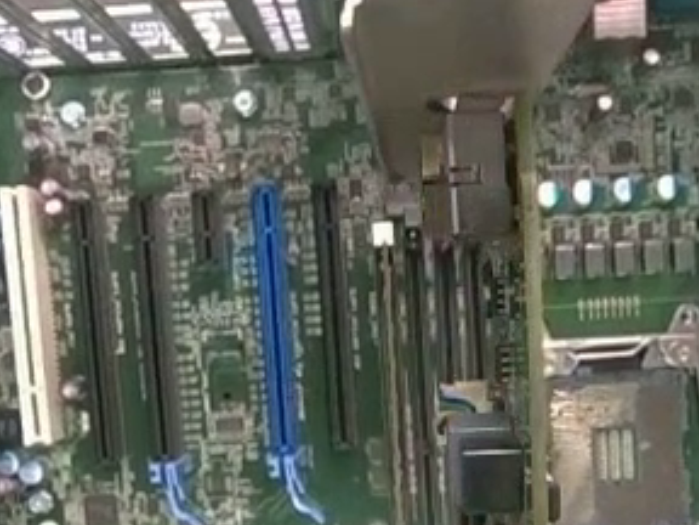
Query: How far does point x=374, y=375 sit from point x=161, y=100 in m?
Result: approximately 0.118 m
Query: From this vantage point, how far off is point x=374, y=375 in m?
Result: approximately 0.330 m
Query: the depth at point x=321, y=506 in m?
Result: approximately 0.329 m
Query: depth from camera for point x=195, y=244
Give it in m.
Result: approximately 0.331 m
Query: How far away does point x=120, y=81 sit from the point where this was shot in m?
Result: approximately 0.340 m
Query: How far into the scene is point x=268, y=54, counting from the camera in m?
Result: approximately 0.331 m
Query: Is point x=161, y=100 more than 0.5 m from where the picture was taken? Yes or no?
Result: no
